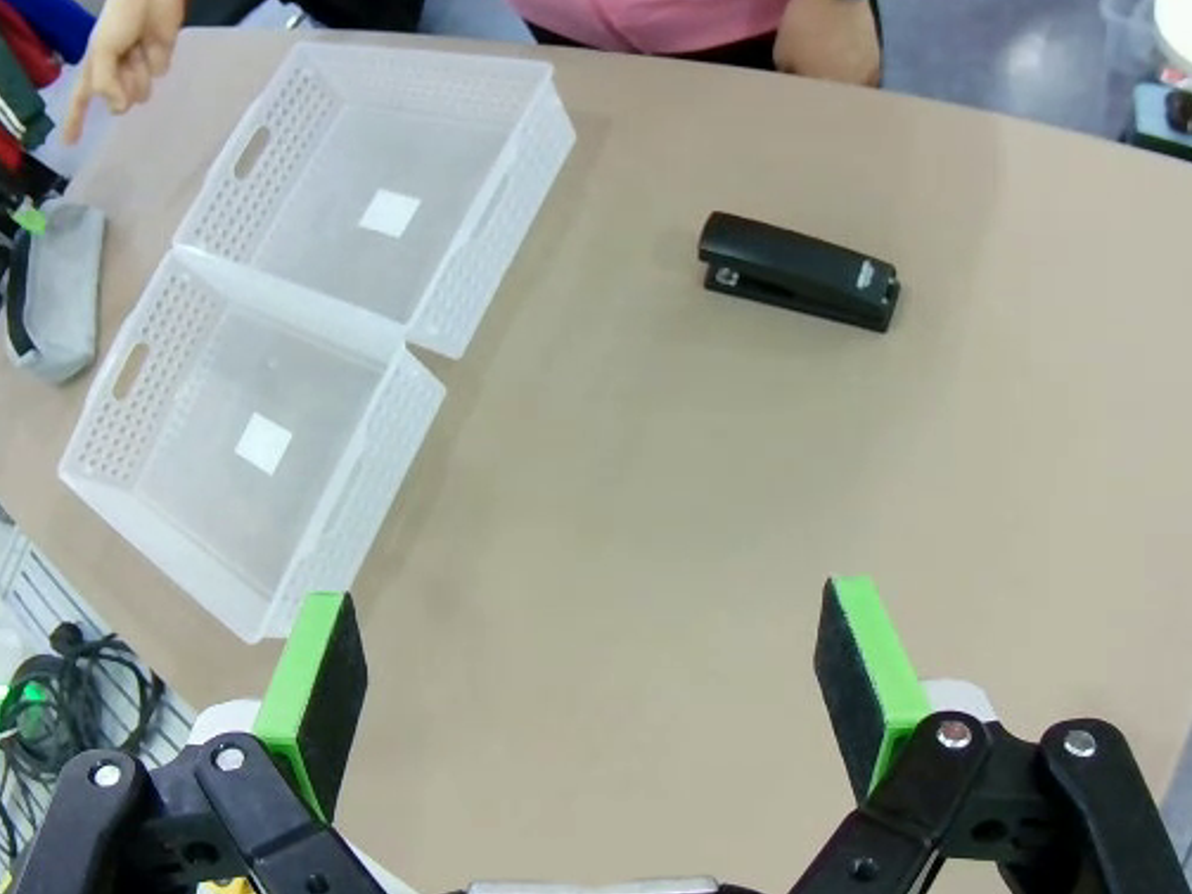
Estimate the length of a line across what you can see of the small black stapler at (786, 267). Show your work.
Physical span ≈ 11.5 cm
Edges: (700, 246), (895, 295)
Apparent span = √((895 - 700)² + (295 - 246)²) = 201 px
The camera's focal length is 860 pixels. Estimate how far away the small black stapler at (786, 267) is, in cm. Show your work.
Distance = focal length · physical span / apparent span = 860 · 11.5 / 201 = 49.2 cm
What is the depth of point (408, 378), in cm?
53.8
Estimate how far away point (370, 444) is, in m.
0.522
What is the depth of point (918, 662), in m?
0.404
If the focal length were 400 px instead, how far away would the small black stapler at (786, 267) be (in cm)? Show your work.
Distance = focal length · physical span / apparent span = 400 · 11.5 / 201 = 22.9 cm
